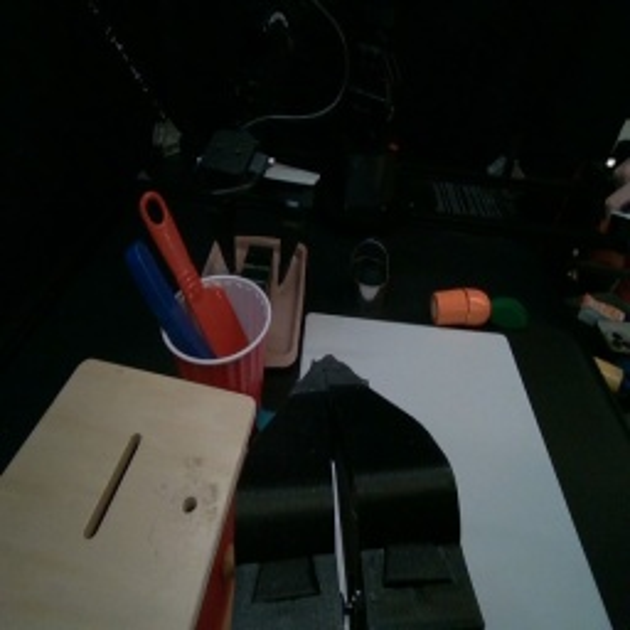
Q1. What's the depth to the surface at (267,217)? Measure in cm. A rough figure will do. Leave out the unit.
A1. 64

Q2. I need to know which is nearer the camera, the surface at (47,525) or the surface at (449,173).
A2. surface at (47,525)

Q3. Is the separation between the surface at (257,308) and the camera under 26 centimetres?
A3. no

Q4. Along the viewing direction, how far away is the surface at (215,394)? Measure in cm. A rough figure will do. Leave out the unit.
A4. 28

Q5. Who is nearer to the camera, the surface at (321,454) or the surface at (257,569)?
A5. surface at (257,569)

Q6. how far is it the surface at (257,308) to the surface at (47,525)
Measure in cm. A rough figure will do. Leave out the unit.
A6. 20

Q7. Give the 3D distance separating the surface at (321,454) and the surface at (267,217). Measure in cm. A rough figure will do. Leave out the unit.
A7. 57

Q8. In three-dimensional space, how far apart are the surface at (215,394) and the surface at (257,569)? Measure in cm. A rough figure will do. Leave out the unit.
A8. 22

